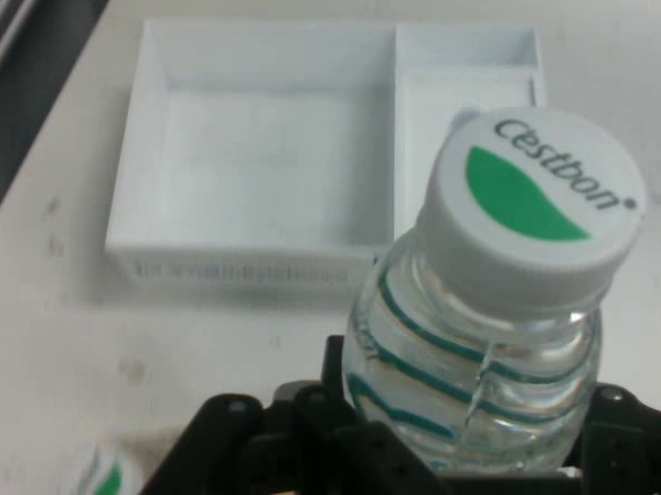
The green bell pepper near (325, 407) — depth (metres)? Not in view
Check which of the point at (211, 164) and the point at (120, 398) is farther from the camera. The point at (211, 164)
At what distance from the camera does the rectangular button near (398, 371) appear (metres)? No rectangular button in view
I'd like the distance from the camera to the point at (242, 18). Measure in metres. Around 0.600 metres
Point to the box. (265, 171)
